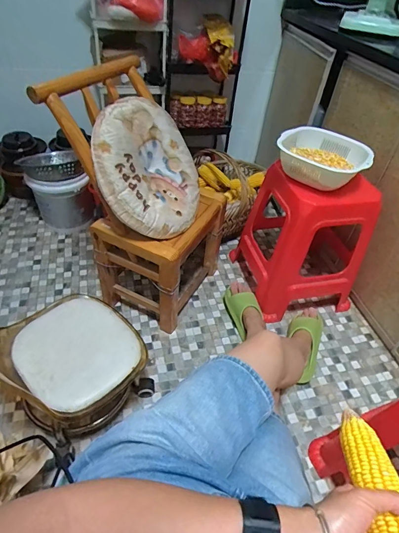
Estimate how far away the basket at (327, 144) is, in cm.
102.5
